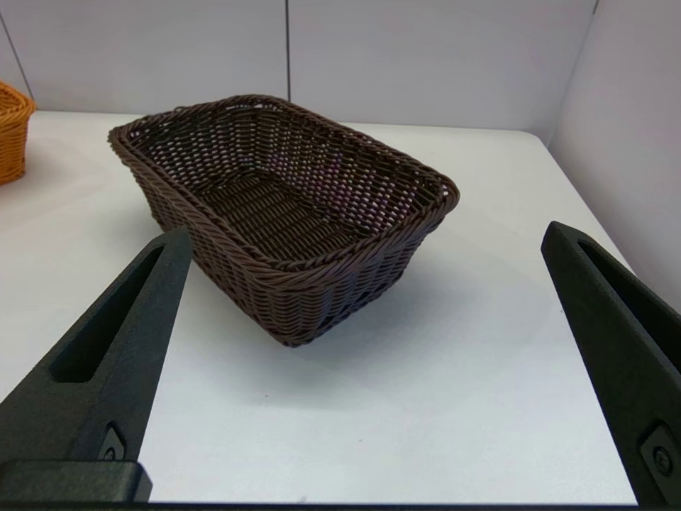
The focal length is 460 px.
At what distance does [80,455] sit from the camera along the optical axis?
0.218 ft

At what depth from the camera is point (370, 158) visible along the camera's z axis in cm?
44.5

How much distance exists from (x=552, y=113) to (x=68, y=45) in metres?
0.762

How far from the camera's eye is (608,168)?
1.976 feet

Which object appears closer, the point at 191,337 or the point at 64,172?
the point at 191,337

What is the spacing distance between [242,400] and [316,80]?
0.530 meters

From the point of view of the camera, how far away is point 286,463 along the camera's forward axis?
30.7 centimetres

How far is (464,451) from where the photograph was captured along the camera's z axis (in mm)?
317

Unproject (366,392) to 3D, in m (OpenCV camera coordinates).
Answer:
(0.019, 0.105, 0.352)

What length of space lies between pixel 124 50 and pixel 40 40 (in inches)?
5.15

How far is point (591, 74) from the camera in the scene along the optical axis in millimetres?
642

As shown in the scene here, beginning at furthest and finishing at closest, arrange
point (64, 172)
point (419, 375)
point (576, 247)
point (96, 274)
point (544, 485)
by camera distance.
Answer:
point (64, 172) > point (96, 274) > point (419, 375) > point (544, 485) > point (576, 247)

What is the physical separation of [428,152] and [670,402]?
24.45 inches

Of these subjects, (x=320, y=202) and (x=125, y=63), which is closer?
(x=320, y=202)

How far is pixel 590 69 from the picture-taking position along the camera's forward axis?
64.6 cm

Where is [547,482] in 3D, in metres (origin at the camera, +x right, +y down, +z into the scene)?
(0.135, 0.148, 0.301)

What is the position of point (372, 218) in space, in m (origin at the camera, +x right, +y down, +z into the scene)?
(0.031, -0.037, 0.465)

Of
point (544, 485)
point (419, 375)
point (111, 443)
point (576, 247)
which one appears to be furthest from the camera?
point (419, 375)

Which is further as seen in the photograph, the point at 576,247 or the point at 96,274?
the point at 96,274

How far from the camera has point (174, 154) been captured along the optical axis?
1.659 feet

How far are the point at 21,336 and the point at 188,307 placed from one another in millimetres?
142

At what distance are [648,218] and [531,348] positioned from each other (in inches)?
10.32

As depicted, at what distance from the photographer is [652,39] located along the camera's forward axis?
52.8 centimetres
